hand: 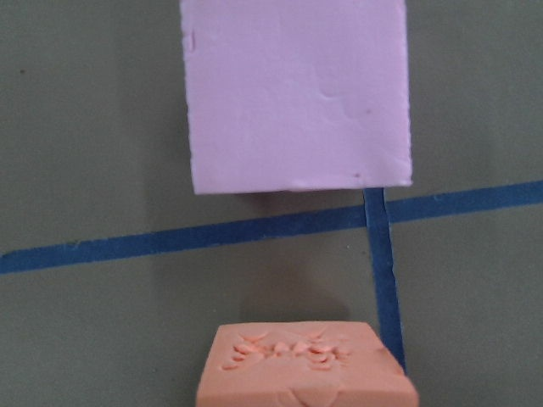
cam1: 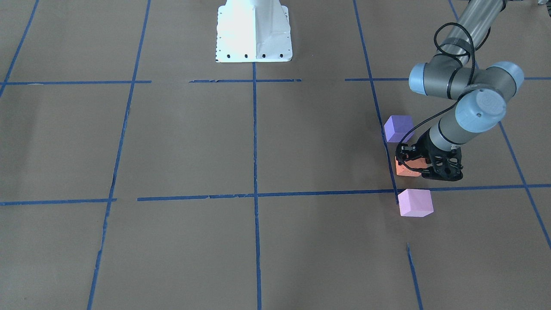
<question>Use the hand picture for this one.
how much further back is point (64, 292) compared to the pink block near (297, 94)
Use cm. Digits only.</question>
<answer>6.4</answer>
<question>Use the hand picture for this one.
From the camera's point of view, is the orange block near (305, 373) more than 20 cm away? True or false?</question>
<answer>false</answer>
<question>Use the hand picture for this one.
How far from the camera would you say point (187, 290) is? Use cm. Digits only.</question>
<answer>17.5</answer>
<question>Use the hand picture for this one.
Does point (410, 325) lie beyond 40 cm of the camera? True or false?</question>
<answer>false</answer>
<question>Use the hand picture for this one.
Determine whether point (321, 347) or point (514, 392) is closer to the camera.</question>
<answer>point (321, 347)</answer>
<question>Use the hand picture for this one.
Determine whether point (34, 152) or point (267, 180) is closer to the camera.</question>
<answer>point (267, 180)</answer>
